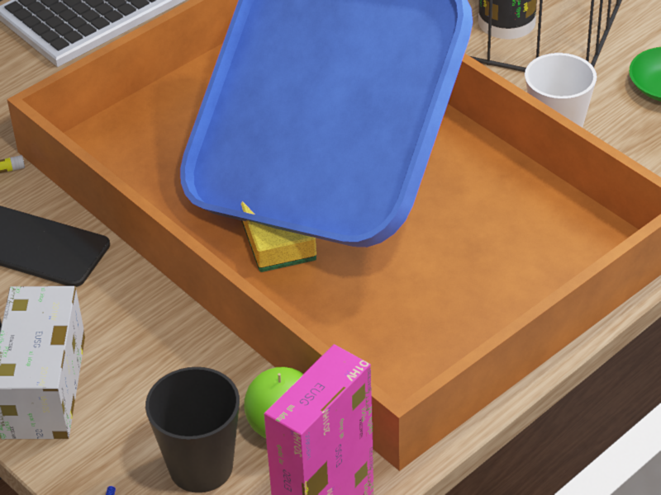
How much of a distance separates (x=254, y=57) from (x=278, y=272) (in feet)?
0.785

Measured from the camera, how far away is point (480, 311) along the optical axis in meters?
1.729

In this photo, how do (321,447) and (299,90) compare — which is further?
(299,90)

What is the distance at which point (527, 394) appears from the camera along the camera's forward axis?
1655 mm

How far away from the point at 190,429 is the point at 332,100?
378 millimetres

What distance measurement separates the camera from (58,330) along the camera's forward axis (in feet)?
5.359

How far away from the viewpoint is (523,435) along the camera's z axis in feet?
8.598

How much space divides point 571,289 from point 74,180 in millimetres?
536

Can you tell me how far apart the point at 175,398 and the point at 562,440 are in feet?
3.758

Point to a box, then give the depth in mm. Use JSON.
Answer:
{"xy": [40, 361], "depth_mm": 1606}

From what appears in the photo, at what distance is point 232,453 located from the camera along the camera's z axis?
5.163ft

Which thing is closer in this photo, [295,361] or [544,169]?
[295,361]

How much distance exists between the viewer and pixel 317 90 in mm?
1791

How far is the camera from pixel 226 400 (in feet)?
5.164

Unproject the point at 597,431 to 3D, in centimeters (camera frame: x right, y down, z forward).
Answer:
(39.5, 27.3, 262.1)

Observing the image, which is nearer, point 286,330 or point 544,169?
point 286,330

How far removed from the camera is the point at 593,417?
2.640 m

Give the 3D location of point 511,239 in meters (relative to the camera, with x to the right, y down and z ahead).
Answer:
(0.183, -0.008, 1.798)
